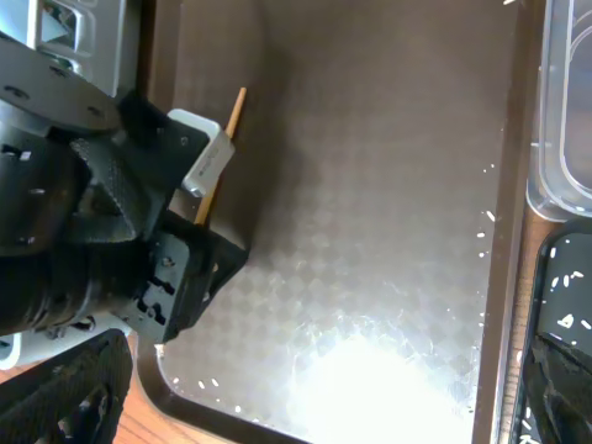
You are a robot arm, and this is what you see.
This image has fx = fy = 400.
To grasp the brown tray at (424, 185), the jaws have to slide right.
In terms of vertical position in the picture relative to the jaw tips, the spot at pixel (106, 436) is further down.
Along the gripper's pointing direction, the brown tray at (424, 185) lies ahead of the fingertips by 182 millimeters.
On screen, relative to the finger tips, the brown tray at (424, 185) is higher.
